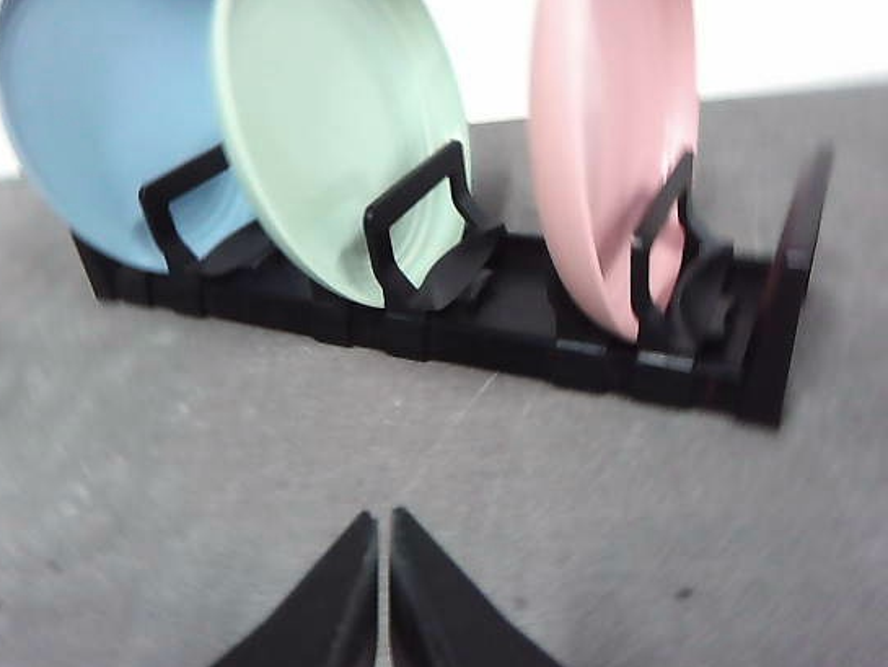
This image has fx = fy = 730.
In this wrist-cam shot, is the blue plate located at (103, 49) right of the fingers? no
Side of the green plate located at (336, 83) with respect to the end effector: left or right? left
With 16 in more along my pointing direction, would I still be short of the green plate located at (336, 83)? no
